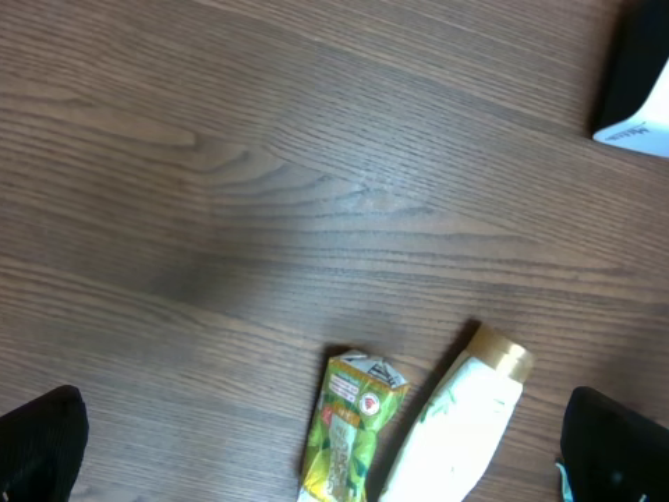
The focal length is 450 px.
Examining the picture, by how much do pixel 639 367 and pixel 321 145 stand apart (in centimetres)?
34.8

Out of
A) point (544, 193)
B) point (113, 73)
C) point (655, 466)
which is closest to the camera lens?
point (655, 466)

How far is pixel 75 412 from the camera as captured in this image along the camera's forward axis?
3.33 inches

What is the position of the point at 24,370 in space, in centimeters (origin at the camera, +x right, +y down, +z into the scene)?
(-22.9, 8.8, 32.3)

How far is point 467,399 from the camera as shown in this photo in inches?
13.62

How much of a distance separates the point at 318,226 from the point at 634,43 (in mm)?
277

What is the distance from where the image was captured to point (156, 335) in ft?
1.104

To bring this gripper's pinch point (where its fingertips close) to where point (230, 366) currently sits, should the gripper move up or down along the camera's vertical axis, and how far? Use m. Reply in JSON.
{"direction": "down", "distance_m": 0.056}

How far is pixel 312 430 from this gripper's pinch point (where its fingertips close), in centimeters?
27.7

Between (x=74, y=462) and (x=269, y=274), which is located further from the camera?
(x=269, y=274)

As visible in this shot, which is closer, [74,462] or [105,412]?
[74,462]

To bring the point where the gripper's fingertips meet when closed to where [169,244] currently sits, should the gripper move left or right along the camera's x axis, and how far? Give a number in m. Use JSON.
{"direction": "left", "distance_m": 0.118}

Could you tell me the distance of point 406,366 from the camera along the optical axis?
0.376 meters

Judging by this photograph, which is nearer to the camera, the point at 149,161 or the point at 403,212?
the point at 149,161

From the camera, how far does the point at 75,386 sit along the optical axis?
331 mm

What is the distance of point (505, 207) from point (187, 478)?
1.106 ft

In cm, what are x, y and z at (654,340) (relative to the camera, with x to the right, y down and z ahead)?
(28.8, 8.1, 41.5)

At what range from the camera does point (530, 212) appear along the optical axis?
37.8 cm

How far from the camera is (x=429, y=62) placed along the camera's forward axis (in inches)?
13.65

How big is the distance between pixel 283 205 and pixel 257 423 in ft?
0.572

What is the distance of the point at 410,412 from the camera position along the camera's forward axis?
38.1 cm

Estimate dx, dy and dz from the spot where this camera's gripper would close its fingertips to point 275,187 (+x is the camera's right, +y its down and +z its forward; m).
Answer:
(-0.040, -0.081, 0.243)

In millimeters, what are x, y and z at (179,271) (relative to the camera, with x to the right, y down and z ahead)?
(-116, 15, 333)

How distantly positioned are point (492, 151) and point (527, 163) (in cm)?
3.2

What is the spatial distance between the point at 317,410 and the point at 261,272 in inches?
4.54

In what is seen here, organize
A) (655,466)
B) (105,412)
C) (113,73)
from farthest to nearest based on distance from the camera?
(105,412) > (113,73) > (655,466)

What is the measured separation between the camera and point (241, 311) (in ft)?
1.134
